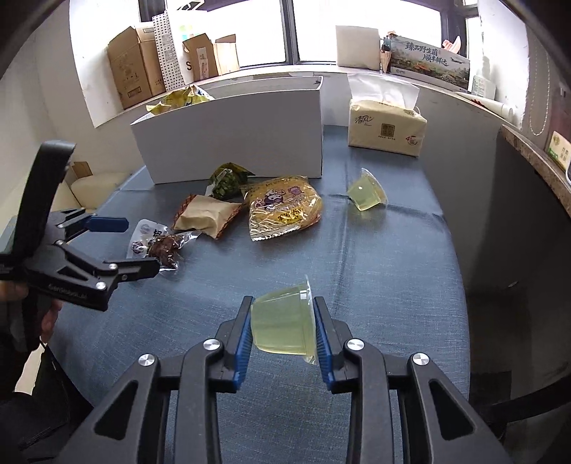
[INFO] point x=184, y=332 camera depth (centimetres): 16
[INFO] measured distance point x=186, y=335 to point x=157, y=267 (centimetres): 7
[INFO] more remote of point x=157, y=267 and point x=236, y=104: point x=236, y=104
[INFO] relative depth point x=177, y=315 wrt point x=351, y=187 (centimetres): -6
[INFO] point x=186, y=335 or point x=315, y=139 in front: point x=186, y=335
